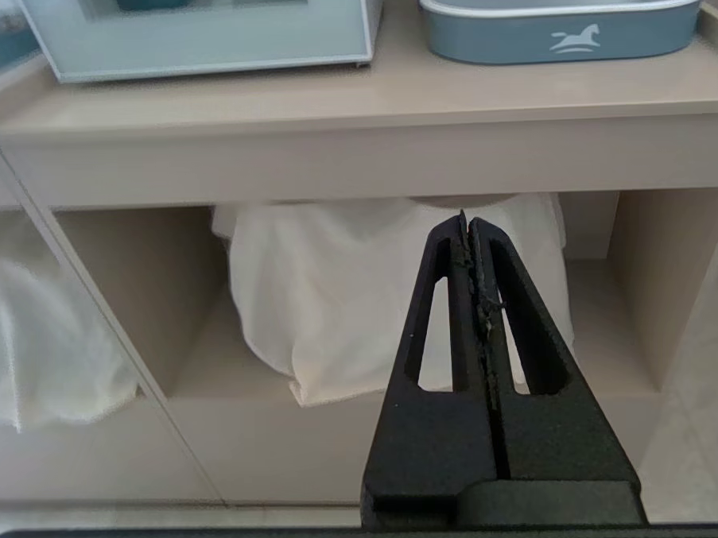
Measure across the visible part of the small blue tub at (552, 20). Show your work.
Physical span ≈ 31.3 cm
Endpoints: (427, 20), (696, 20)
Apparent span = 696 − 427 = 269 px
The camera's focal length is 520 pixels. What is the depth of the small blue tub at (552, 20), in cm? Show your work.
Depth = focal length × physical span ÷ apparent span = 520 × 31.3 ÷ 269 = 60.5 cm
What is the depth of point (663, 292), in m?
0.795
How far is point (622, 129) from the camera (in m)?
0.527
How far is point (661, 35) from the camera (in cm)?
58.7
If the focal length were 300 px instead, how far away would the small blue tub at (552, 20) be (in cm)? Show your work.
Depth = focal length × physical span ÷ apparent span = 300 × 31.3 ÷ 269 = 34.9 cm
